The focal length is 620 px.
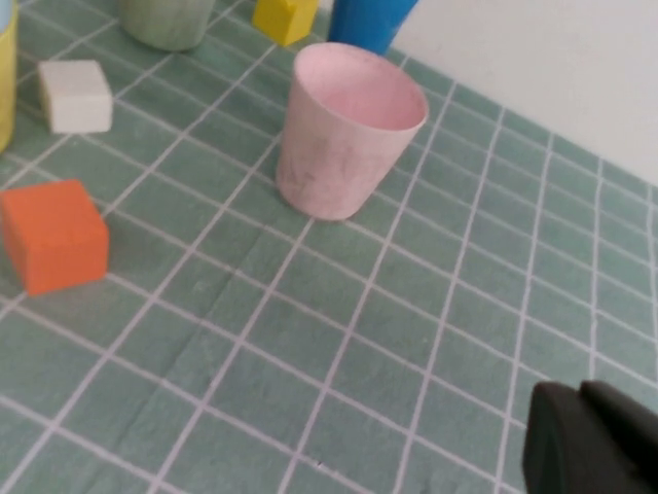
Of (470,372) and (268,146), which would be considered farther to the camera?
(268,146)

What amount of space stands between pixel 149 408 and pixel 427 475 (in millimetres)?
136

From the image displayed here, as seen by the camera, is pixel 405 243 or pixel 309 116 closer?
pixel 309 116

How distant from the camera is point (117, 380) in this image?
27.9 centimetres

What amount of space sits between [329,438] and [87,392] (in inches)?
4.39

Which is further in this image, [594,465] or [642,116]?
[642,116]

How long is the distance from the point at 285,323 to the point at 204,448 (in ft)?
0.267

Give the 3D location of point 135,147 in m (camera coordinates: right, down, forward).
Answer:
(-0.112, -0.065, 0.377)

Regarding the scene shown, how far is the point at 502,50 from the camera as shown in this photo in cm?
54.9

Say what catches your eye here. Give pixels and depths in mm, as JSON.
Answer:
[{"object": "pink cup", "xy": [350, 130], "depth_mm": 321}]

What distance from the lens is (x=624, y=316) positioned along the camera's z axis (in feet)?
1.429

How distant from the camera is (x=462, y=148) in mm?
507

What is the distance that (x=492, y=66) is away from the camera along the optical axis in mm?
560

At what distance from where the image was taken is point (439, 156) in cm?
48.8

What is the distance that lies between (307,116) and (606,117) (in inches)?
13.67

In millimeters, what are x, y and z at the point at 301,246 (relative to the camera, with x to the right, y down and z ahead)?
(-12, -5, 372)

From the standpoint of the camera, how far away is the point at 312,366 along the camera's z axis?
1.046ft

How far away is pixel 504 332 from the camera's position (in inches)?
15.12
